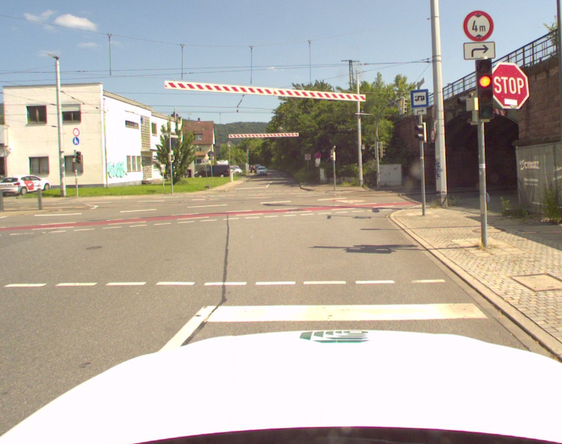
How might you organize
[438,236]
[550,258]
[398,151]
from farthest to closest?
1. [398,151]
2. [438,236]
3. [550,258]

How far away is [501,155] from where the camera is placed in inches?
1350

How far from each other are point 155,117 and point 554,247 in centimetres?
5019

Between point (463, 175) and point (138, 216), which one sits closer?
point (138, 216)

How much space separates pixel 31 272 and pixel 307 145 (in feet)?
114

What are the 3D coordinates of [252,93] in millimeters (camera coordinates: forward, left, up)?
(14094, 936, 4347)

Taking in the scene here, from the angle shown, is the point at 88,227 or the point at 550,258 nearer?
the point at 550,258

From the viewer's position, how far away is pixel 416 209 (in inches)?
621

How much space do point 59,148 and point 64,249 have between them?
24270 mm

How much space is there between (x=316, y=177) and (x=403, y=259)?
34.0 metres

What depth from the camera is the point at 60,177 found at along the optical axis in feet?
123

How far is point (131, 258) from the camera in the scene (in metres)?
8.17

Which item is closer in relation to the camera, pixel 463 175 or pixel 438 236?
pixel 438 236

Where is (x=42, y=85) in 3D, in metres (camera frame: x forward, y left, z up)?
(36.44, 19.61, 11.35)

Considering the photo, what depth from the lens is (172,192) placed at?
1235 inches

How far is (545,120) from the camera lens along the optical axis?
631 inches

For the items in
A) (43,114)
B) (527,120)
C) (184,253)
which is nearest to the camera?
(184,253)

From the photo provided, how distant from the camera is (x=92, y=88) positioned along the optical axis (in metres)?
36.0

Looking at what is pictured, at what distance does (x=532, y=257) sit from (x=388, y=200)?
45.5ft

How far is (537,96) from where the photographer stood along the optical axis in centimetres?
1635

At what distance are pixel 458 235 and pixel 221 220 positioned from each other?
762cm

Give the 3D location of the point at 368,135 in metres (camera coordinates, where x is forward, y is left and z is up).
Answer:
(35.22, -7.68, 7.42)

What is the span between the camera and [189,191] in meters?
33.3
